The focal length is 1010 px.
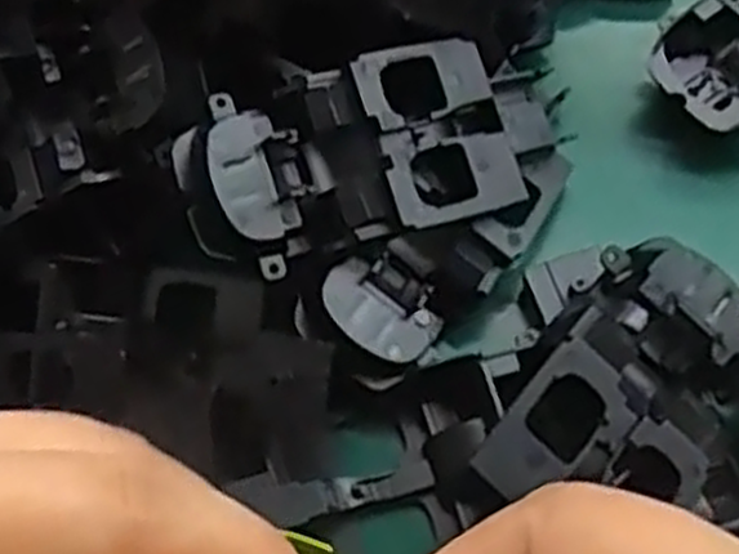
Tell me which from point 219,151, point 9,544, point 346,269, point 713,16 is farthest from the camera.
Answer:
point 713,16

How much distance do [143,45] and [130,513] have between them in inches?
5.06

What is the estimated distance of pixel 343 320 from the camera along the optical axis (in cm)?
23.7

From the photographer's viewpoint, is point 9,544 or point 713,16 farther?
point 713,16

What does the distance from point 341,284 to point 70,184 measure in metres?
0.07

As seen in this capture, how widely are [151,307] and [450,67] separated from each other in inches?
3.79

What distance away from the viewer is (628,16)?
0.30 m

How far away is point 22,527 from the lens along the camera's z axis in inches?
5.34

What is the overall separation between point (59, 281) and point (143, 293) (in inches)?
0.83

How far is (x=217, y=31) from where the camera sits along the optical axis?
23.4cm

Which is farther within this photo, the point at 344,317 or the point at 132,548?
the point at 344,317

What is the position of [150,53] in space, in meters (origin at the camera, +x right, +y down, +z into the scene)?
(-0.052, -0.053, 0.234)

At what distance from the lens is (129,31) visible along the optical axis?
231mm

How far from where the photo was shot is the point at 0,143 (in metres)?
0.25

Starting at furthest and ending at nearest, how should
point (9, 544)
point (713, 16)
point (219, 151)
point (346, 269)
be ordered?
point (713, 16)
point (346, 269)
point (219, 151)
point (9, 544)

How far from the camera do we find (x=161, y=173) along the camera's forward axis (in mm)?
241

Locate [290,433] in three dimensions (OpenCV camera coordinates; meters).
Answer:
(-0.019, 0.038, 0.244)

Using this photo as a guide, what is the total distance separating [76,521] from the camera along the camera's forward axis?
138 millimetres

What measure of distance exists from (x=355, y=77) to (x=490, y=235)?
52mm

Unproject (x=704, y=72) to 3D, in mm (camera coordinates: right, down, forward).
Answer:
(92, -56, 283)

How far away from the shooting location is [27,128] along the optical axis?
0.25m

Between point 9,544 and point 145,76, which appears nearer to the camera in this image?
point 9,544

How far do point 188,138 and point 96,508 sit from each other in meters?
0.11
